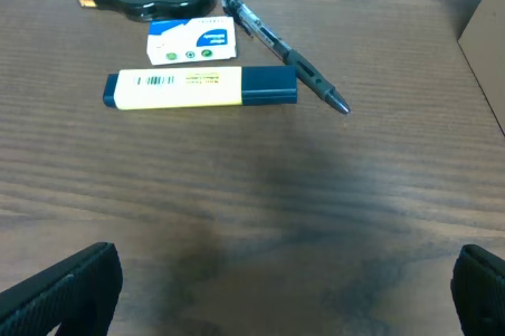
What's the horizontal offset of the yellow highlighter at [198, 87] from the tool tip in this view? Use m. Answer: 0.051 metres to the left
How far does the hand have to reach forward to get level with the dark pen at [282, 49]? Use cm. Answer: 17.2 centimetres
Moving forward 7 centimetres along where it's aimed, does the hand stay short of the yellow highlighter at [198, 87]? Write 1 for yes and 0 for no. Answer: 1
